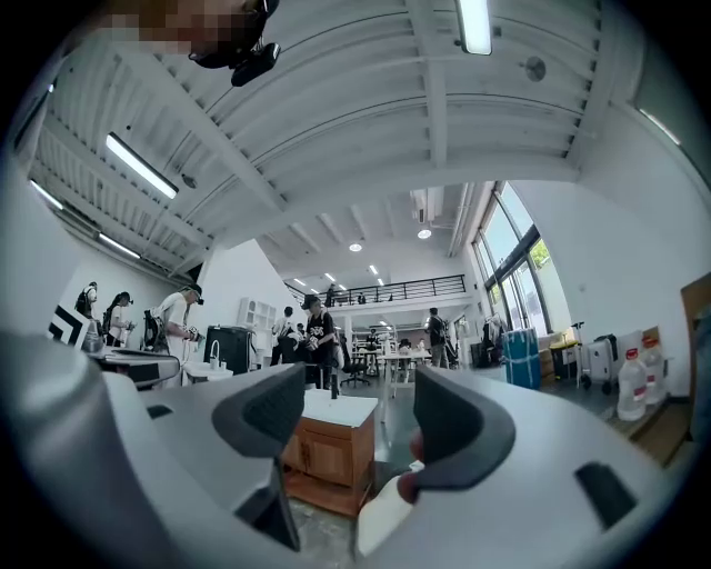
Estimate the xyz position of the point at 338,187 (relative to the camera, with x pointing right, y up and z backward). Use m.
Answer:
(-0.218, 1.095, -1.739)

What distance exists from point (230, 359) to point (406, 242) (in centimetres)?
686.4

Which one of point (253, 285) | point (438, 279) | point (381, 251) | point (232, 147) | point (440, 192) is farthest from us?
point (381, 251)

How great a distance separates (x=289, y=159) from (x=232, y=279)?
3053mm

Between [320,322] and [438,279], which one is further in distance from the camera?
[438,279]

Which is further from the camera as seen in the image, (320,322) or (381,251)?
(381,251)

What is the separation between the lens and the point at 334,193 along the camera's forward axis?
1733 millimetres

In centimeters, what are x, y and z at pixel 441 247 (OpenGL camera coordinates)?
(346.4, 150.2, -639.7)

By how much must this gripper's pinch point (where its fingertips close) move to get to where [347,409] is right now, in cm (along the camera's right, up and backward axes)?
(-5.5, -69.8, -75.3)

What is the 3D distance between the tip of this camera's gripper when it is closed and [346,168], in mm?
2015

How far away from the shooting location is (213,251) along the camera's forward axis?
2353 millimetres

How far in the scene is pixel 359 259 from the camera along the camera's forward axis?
7102 mm

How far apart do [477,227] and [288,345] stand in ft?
21.234

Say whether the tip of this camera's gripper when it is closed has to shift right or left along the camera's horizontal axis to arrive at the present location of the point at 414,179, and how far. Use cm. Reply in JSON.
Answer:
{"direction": "right", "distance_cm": 58.5}

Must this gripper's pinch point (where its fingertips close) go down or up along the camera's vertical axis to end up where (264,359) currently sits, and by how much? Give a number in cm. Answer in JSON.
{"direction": "down", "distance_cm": 181.3}

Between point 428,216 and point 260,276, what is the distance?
5.769 m

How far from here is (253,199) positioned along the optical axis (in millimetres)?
1901

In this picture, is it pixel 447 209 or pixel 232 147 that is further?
pixel 447 209

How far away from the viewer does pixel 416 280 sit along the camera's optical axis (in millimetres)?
6352

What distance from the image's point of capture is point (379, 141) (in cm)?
133.9

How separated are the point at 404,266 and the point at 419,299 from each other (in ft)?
4.784

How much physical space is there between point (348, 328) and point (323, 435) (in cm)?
555.7

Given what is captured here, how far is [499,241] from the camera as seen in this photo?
152.51 inches

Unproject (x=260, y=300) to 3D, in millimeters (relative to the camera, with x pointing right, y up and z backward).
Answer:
(-2581, -452, -4078)

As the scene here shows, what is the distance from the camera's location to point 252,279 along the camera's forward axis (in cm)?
393.4

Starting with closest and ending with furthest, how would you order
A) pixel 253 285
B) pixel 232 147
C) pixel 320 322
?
pixel 232 147
pixel 320 322
pixel 253 285

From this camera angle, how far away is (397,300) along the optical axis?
6.355 meters
